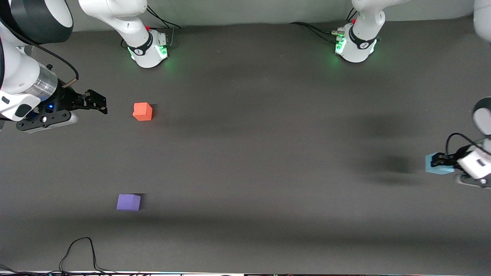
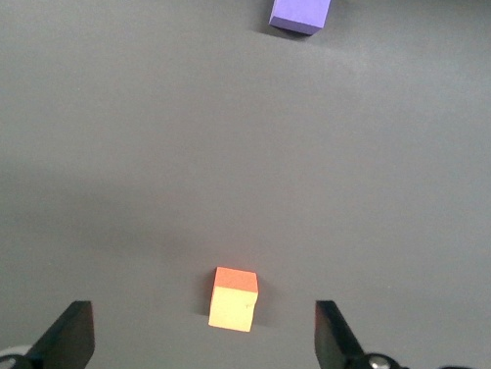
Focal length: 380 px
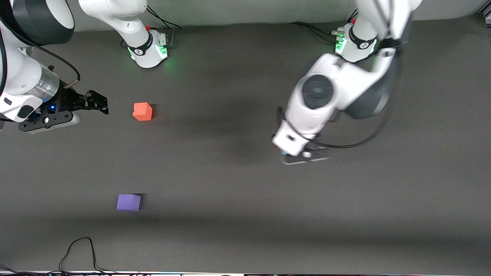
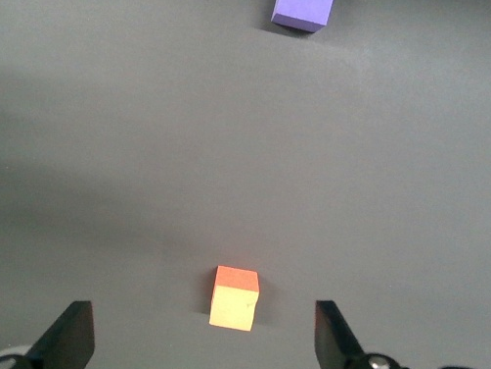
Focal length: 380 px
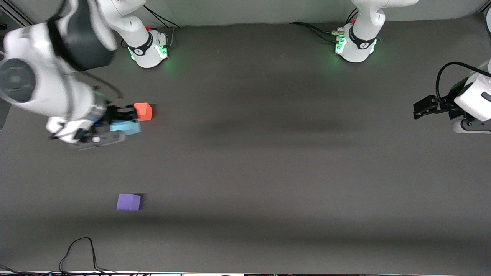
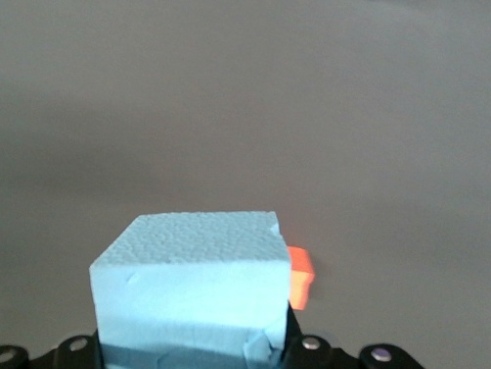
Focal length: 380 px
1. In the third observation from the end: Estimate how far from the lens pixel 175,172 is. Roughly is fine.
54cm
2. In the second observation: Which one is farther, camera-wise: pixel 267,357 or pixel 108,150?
pixel 267,357
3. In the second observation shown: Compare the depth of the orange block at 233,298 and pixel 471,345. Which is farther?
pixel 471,345
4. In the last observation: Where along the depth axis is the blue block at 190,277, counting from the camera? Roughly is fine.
10cm
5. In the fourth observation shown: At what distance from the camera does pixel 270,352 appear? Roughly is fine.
61cm
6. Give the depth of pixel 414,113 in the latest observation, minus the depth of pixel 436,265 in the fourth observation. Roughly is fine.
-9cm
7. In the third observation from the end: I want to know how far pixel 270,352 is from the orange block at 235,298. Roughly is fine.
15cm
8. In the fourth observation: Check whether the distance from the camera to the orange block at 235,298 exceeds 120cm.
no
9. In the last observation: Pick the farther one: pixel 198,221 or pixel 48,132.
pixel 48,132
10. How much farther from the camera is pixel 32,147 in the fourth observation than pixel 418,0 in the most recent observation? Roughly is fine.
8cm
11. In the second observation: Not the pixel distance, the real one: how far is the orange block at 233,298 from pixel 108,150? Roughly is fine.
27cm
